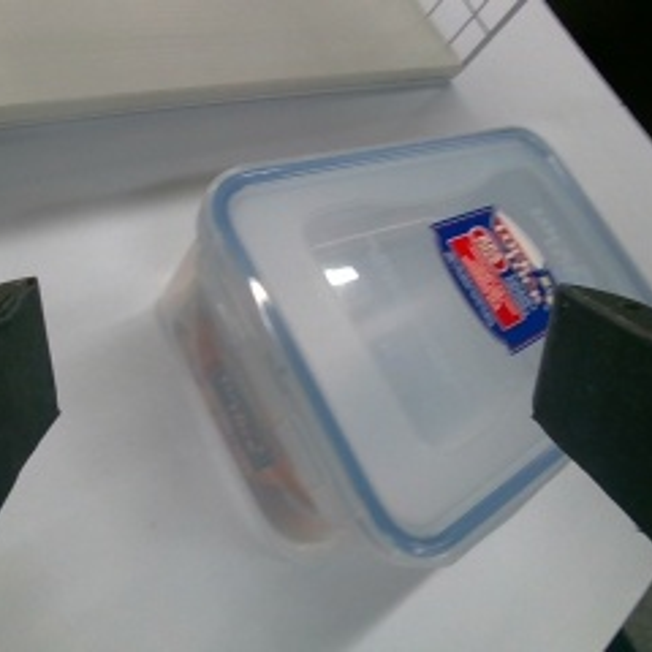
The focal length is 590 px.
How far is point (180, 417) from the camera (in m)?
0.209
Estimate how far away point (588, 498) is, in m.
0.283
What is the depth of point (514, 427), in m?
0.180
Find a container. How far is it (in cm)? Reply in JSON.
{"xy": [357, 300], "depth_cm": 17.3}
